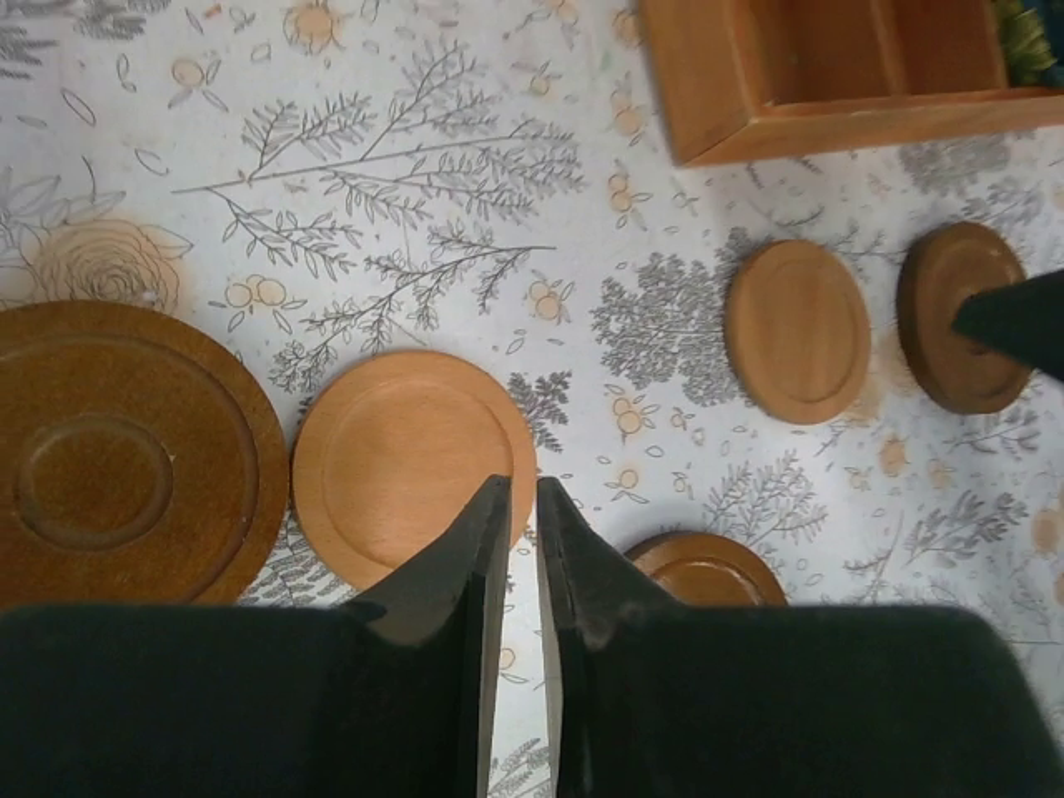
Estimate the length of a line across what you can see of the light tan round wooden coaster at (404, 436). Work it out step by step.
Actual size: about 8.6 cm
Edge pixels: (295, 496), (525, 424)
Apparent size = sqrt((525 - 295)^2 + (496 - 424)^2) = 241 px
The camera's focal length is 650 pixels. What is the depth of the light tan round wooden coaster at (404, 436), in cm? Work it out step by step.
Depth = focal length * actual size / apparent size = 650 * 8.6 / 241 = 23.2 cm
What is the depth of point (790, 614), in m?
0.034
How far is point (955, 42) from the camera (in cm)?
33.0
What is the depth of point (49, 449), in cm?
18.6
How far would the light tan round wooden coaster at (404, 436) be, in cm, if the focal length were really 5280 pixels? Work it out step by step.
Depth = focal length * actual size / apparent size = 5280 * 8.6 / 241 = 188.4 cm
